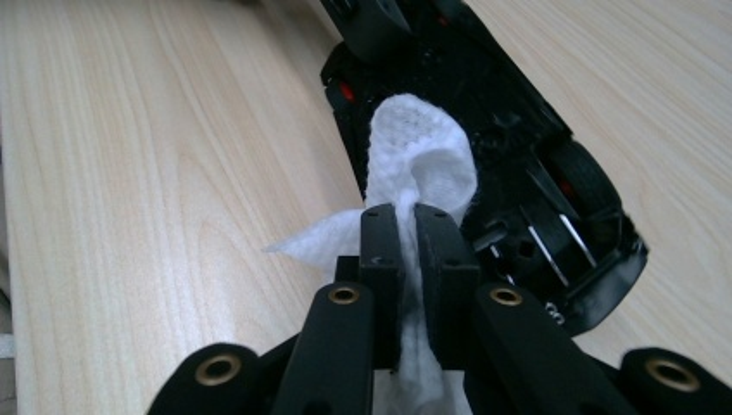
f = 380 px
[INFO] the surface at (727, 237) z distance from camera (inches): 6.3
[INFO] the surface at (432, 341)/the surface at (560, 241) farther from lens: surface at (560, 241)
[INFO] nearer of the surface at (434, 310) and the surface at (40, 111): surface at (434, 310)
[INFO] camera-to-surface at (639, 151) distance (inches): 7.2
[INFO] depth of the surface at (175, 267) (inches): 5.5
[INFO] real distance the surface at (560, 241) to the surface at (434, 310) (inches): 1.8
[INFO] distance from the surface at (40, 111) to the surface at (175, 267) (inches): 4.4
